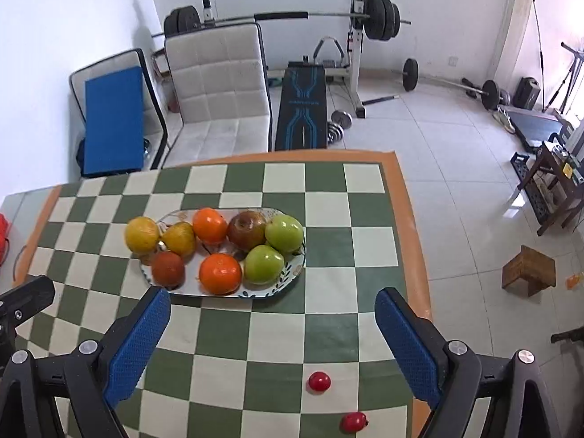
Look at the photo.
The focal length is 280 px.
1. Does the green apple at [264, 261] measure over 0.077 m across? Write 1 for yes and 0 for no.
0
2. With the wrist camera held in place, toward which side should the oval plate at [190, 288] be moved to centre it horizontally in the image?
right
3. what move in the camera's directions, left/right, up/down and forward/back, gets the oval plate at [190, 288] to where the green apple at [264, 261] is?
0.117 m right, then 0.049 m up, then 0.027 m back
